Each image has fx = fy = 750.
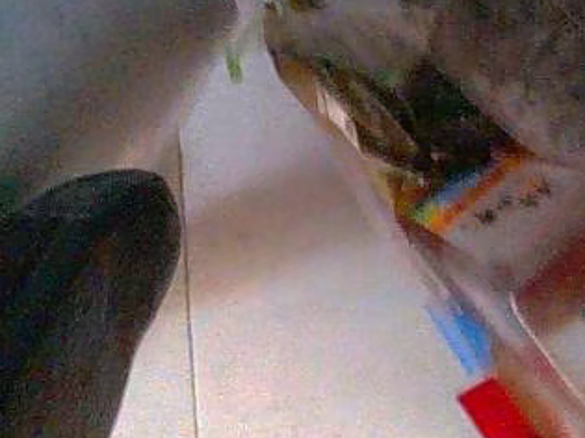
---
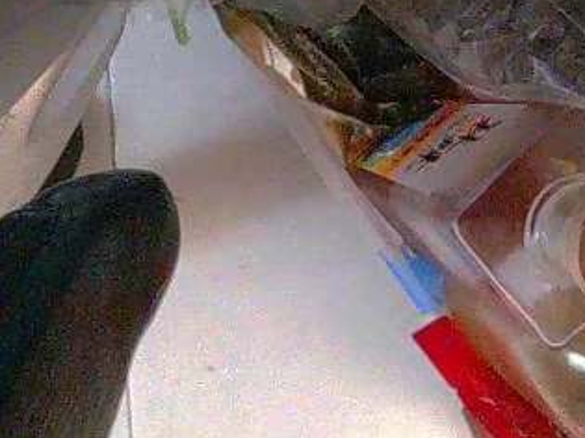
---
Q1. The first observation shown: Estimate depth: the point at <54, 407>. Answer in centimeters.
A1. 7.1 cm.

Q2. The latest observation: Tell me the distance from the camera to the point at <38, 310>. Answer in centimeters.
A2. 7.0 cm.

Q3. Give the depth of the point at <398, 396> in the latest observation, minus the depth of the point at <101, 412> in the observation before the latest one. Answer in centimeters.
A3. 50.0 cm.

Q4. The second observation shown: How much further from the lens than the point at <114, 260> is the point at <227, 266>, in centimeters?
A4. 48.4 cm.

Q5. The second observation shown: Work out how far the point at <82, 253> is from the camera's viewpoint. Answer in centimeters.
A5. 7.7 cm.

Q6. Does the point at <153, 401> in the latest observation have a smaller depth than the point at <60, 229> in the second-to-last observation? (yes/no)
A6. No.

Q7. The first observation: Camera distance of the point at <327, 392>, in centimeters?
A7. 55.9 cm.

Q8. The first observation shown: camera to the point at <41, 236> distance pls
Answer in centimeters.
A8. 7.6 cm.

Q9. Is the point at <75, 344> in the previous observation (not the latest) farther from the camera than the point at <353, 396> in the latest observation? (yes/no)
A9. No.

